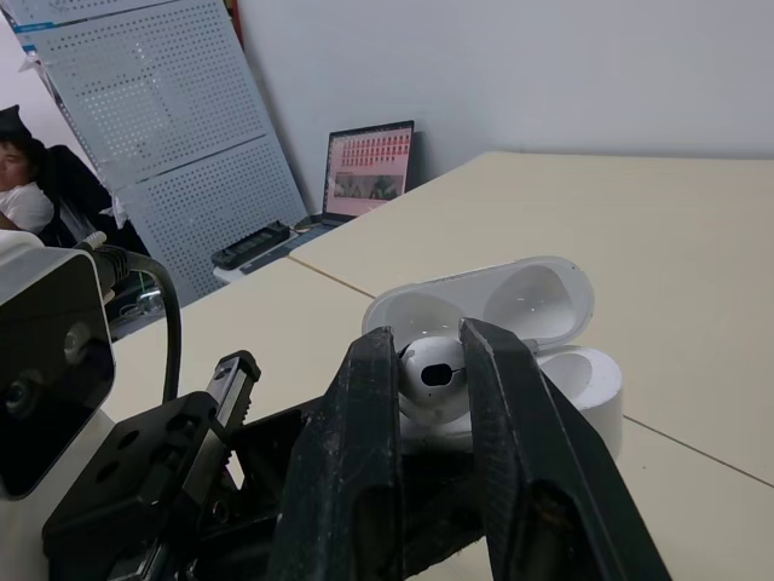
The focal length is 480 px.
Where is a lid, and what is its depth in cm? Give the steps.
Position in the image: (538, 297)
Edges: (371, 304), (593, 304)
Apparent size = 593 - 371 = 222 px
Physical size ≈ 5.3 cm
Depth = focal length × physical size / apparent size = 480 × 5.3 / 222 = 11.5 cm
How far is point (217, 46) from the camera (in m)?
1.137
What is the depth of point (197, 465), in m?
0.117
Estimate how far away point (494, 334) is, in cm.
8.6
